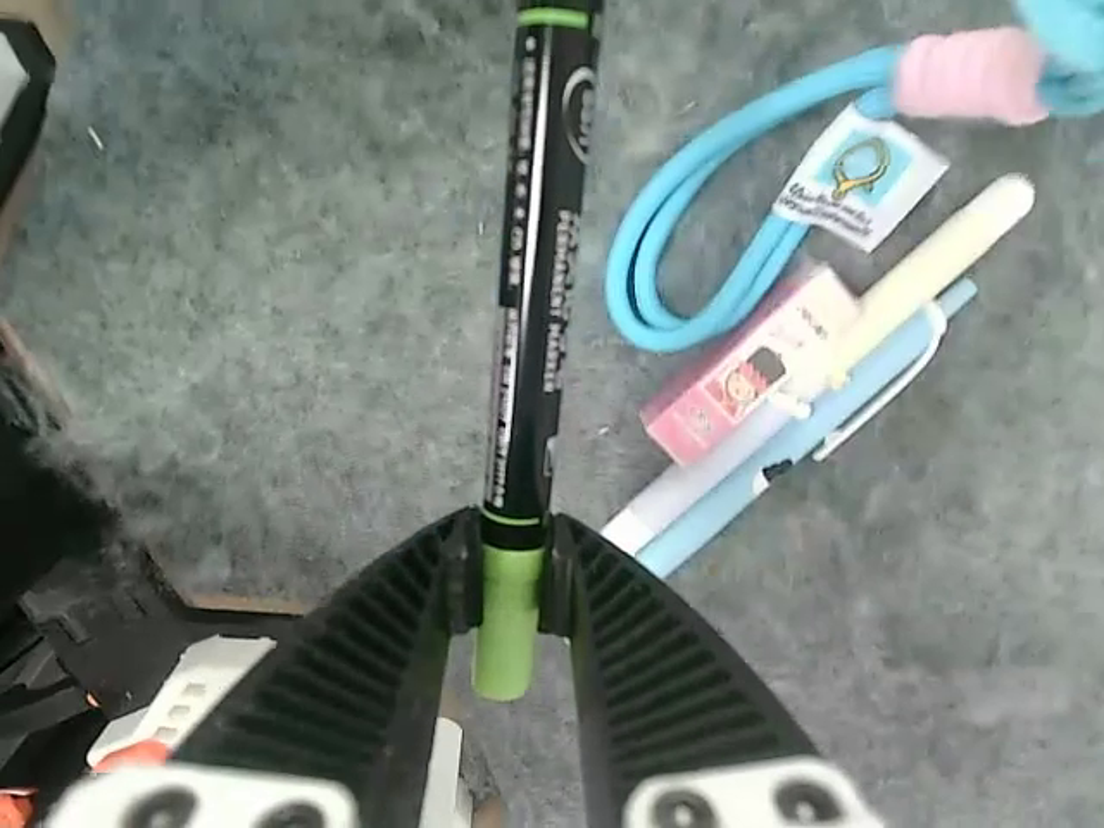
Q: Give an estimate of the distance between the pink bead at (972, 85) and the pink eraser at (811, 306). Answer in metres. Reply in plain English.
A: ~0.06 m
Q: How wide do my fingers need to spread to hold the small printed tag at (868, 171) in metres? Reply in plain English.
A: About 0.03 m.
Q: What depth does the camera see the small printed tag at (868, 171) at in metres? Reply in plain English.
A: Roughly 0.19 m from the viewpoint.
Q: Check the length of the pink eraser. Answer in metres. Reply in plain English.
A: I'd say 0.06 m.
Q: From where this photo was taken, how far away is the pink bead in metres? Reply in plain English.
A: 0.15 m.
